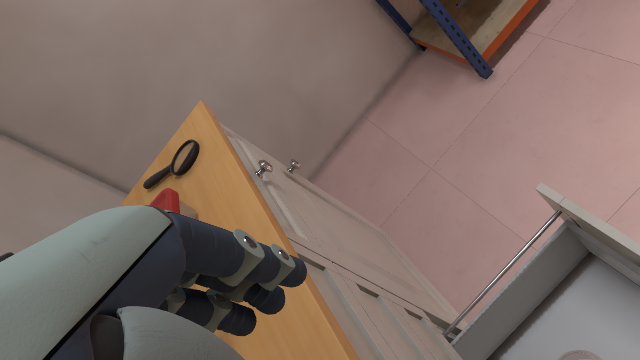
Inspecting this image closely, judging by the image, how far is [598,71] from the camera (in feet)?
4.758

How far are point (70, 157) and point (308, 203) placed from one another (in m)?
1.098

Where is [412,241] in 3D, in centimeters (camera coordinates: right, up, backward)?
(32.1, -21.3, -163.7)

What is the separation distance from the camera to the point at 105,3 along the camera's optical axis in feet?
5.069

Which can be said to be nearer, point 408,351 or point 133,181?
point 408,351

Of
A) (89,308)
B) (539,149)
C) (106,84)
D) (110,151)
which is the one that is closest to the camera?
(89,308)

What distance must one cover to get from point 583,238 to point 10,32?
66.63 inches

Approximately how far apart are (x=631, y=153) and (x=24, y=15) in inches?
71.89

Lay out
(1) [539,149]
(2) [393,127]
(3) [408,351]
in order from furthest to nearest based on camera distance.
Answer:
(2) [393,127] > (1) [539,149] > (3) [408,351]

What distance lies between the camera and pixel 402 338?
753mm

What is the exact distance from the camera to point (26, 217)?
1.331 metres

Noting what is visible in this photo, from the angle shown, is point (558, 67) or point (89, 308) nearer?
point (89, 308)

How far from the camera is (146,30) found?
1.631 metres

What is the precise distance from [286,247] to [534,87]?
50.42 inches

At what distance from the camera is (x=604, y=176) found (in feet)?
4.238

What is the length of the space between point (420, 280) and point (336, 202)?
0.315m

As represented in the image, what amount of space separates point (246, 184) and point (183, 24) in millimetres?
1107

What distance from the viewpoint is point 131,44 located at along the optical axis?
163.3 cm

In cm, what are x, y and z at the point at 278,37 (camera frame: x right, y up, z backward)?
(-16.0, 55.1, -182.7)

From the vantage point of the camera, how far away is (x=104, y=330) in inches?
2.90

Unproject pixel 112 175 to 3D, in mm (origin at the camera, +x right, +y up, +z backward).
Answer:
(-802, 17, -1825)

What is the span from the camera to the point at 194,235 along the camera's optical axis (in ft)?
0.417

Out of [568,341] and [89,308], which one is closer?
[89,308]
